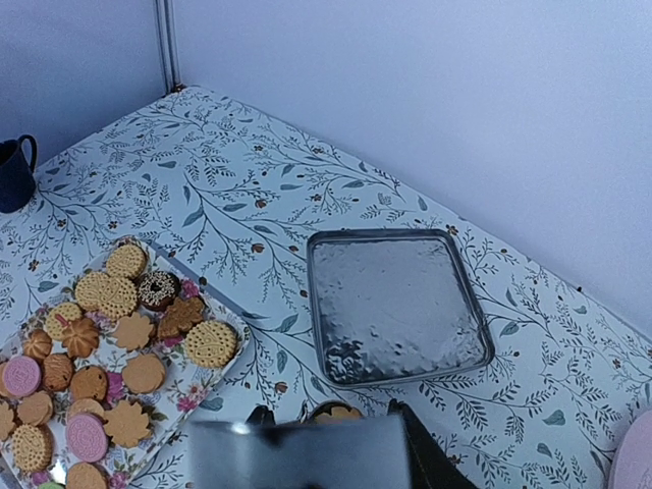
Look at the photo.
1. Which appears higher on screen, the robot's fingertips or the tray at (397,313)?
the tray at (397,313)
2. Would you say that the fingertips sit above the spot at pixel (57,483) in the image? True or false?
true
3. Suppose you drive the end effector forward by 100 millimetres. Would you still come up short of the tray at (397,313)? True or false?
true
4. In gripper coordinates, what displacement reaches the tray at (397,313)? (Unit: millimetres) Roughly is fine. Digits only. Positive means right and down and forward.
+73, +129, +225
